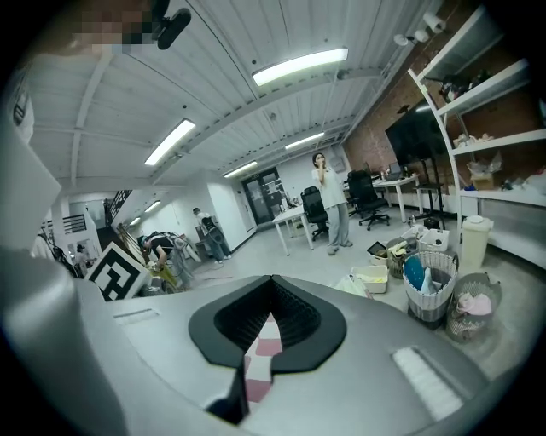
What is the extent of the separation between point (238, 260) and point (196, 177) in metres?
2.88

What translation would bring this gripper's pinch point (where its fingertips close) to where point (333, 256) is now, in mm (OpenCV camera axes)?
(942, 599, 1698)

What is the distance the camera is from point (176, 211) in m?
4.06

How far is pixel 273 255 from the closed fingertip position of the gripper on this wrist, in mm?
2740

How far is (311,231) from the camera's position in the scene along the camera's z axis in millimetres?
3331

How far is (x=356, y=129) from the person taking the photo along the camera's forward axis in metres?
3.20

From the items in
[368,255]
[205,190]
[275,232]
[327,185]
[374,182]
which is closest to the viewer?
[368,255]

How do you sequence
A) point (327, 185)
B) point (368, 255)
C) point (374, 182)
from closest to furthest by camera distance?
point (368, 255) → point (327, 185) → point (374, 182)

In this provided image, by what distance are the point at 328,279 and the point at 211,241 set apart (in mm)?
2931

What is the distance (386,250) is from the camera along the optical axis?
1.16 meters

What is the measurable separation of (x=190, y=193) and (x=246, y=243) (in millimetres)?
2559

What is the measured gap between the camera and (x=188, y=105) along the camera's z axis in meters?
1.36

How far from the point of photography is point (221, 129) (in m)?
2.00

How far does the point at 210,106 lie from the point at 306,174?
3.97 m

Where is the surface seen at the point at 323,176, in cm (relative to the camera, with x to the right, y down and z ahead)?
(79.4, -58.4, 188.5)

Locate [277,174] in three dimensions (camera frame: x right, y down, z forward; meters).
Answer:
(0.199, -1.554, 4.969)

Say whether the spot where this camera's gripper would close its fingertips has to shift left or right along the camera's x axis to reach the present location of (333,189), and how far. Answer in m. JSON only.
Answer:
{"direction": "right", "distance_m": 0.933}

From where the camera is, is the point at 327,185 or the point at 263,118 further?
the point at 263,118

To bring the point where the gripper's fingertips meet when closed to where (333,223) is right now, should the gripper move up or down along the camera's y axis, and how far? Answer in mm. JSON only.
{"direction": "down", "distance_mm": 92}

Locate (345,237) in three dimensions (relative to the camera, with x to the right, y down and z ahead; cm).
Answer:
(120.3, 37.9, 193.4)

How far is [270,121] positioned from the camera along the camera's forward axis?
256.1 centimetres

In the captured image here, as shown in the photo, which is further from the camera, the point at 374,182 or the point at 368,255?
the point at 374,182

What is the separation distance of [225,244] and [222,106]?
3173 mm

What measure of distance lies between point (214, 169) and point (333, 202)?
393.4 centimetres

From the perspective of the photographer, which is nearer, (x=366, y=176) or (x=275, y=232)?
(x=366, y=176)

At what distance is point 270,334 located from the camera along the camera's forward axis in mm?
392

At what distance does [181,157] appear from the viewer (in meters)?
2.06
